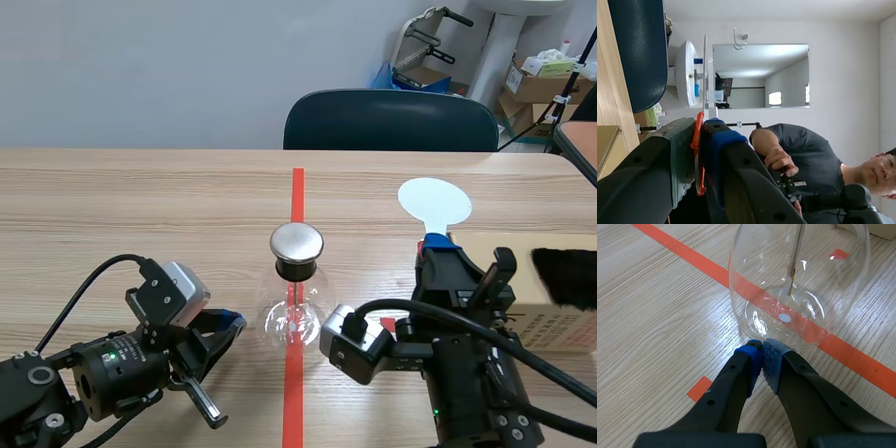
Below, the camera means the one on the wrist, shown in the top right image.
closer to viewer pixel 802,37 vs the person @ 829,173	The person @ 829,173.
farther item, pixel 765,147 vs pixel 652,67	Pixel 765,147.
pixel 818,189 compared to pixel 816,31, nearer	Pixel 818,189.
larger camera distance pixel 680,114 or pixel 612,114	Pixel 680,114.
distance the person @ 829,173 to pixel 612,114	90.3 centimetres.
3D dist pixel 765,147 to pixel 652,67	51.8 centimetres.
